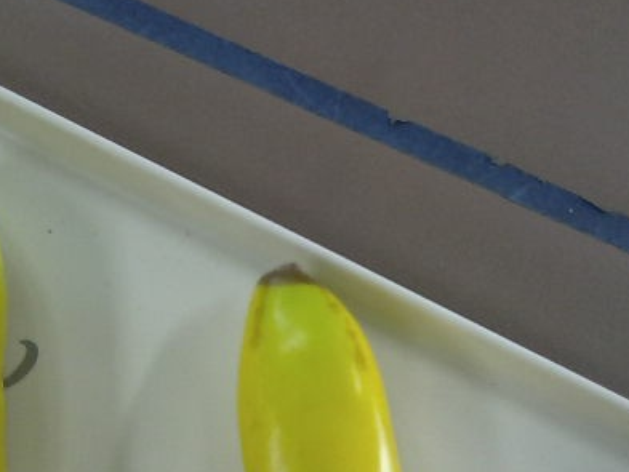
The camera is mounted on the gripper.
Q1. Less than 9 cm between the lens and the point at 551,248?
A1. No.

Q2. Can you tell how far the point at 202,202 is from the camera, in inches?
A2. 7.8

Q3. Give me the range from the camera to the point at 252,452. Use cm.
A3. 16.7

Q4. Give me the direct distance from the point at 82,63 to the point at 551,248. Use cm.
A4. 14.2

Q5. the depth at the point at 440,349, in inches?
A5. 7.8

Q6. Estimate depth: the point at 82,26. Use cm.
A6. 21.1

